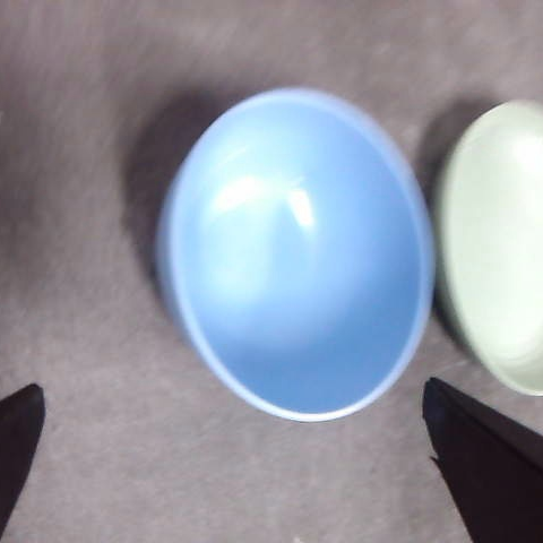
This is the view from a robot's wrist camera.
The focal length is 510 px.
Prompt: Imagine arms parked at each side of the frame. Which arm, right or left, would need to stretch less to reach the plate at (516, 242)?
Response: Right.

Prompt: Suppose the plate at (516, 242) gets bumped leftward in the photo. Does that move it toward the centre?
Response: Yes.

